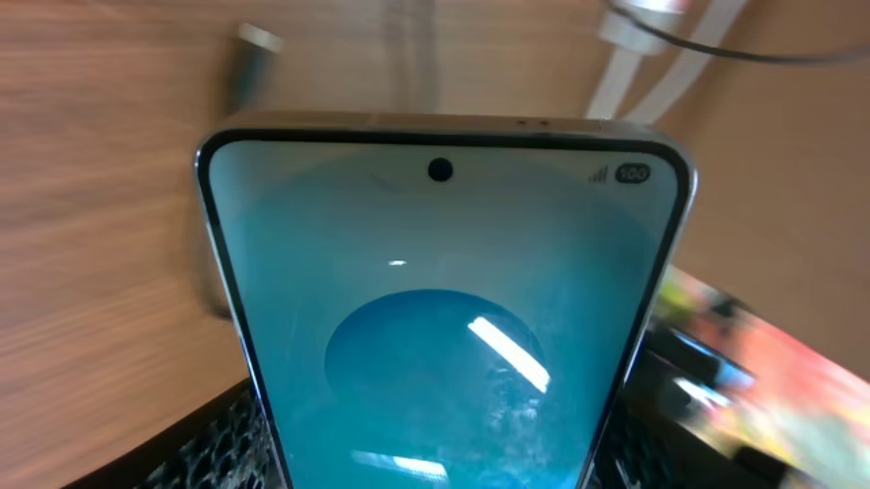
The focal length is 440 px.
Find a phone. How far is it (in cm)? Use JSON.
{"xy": [442, 243], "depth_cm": 6.4}
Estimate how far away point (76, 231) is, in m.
0.173
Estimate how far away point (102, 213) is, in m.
0.176
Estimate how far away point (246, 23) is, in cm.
16.9
